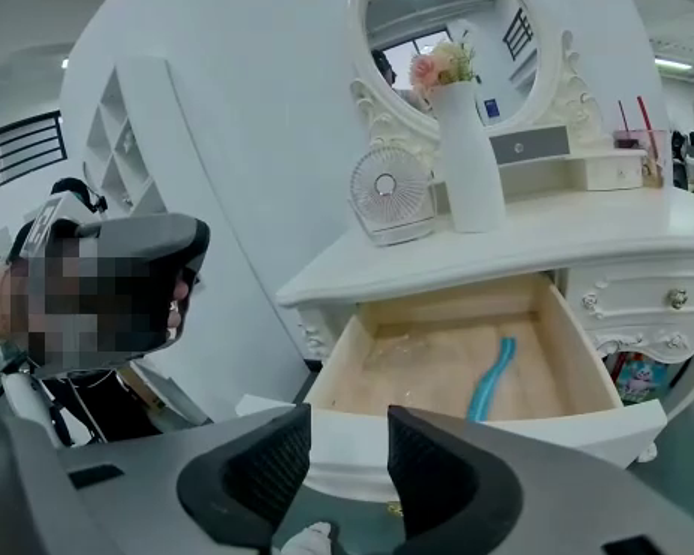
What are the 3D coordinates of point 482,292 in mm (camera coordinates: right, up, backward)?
(226, -22, -344)

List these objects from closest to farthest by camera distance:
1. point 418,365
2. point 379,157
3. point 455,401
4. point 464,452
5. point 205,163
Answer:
point 464,452 → point 455,401 → point 418,365 → point 379,157 → point 205,163

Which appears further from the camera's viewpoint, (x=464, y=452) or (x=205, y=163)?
(x=205, y=163)

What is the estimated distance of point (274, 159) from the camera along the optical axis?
0.769 m

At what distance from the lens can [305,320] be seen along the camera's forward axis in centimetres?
45.6

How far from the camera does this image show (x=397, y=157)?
0.383m

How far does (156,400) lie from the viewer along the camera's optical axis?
50.86 inches

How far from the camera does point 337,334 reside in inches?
18.13

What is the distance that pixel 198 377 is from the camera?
752 mm

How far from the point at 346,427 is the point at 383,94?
712 mm

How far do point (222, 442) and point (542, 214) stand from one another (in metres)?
0.506

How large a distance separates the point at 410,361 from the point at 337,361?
12.2 centimetres

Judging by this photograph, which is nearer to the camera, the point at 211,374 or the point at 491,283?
the point at 491,283

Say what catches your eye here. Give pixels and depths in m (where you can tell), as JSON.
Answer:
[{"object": "teal strip", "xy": [494, 377], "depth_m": 0.251}, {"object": "oval mirror", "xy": [441, 11]}, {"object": "tall white vase", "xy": [476, 160], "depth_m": 0.304}, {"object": "small round fan", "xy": [392, 190], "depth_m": 0.399}, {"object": "white bench", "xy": [585, 234]}, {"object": "drawer", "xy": [404, 368], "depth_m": 0.331}]

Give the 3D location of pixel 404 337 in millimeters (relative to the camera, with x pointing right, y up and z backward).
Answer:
(105, -108, -394)

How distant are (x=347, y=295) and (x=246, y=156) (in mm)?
789

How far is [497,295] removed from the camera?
33.5 centimetres

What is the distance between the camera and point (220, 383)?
0.830 m
